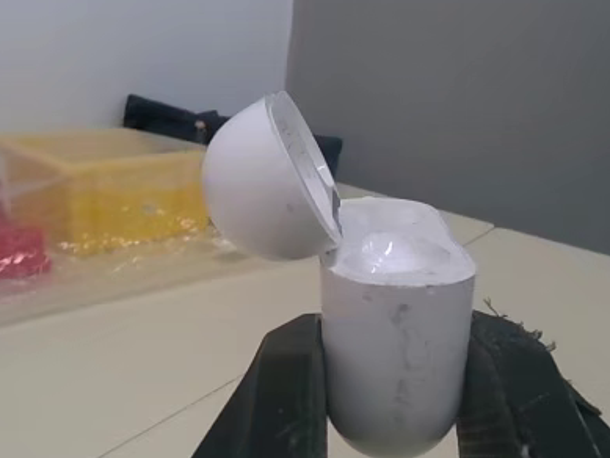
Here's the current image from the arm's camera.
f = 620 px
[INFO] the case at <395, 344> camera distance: 2.9 inches
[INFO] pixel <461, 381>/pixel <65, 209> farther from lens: Pixel <65, 209>
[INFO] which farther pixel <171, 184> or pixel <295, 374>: Pixel <171, 184>
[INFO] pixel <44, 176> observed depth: 20.0 inches
